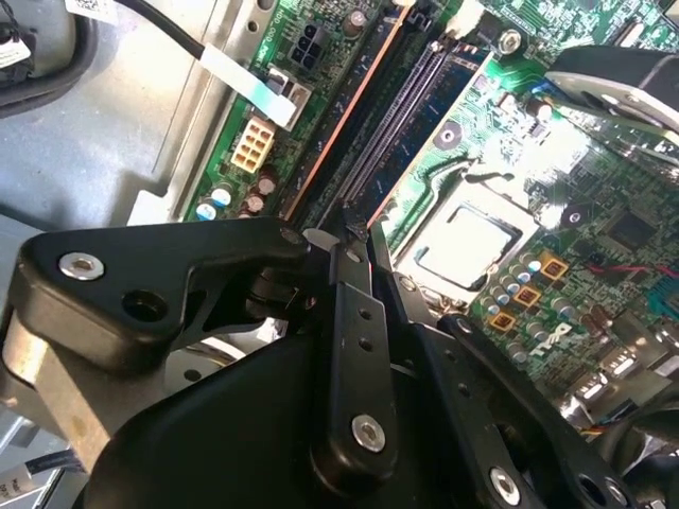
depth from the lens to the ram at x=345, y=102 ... 143mm.
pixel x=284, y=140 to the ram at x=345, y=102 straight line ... 32mm.
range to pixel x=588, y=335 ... 232mm.
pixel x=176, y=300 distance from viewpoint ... 73mm.
